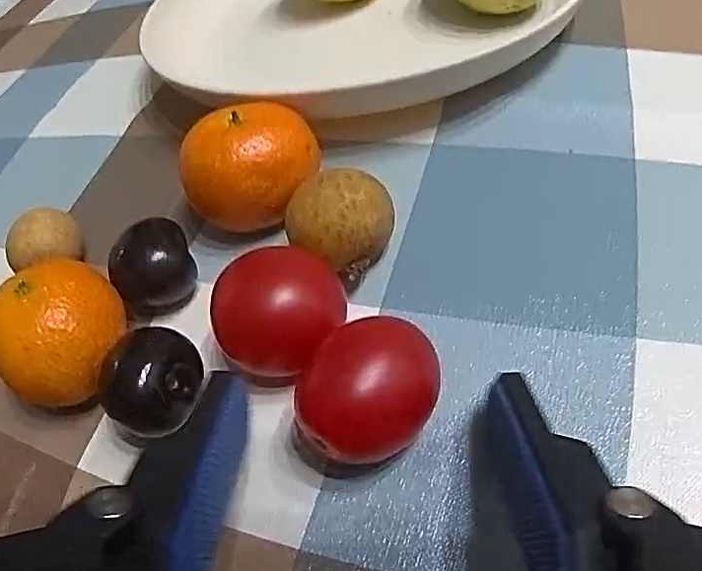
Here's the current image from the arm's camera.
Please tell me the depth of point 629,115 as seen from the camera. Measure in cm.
18.0 cm.

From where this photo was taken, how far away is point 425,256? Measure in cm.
16.3 cm.

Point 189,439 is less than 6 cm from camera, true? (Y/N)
N.

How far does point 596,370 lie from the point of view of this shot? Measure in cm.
13.2 cm.

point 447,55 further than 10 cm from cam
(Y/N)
Y.

